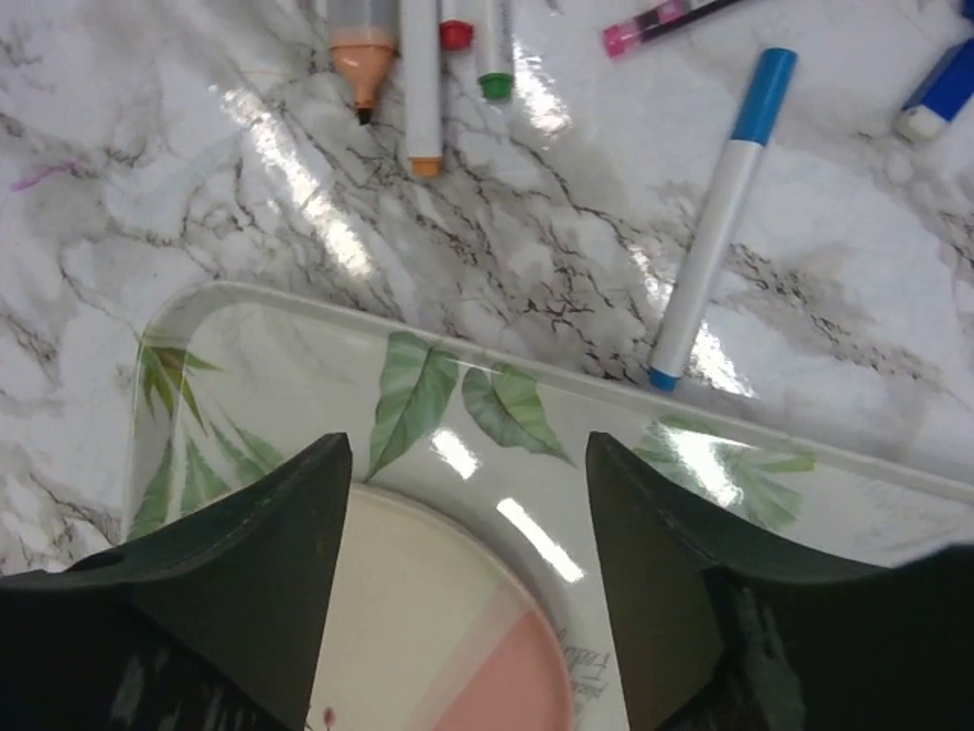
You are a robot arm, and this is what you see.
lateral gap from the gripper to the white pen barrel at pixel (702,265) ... Right by 8.4 centimetres
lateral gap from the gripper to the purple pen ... Right by 5.3 centimetres
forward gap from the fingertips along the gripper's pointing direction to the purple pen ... 13.4 centimetres
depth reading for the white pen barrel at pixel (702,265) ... 21.8 centimetres
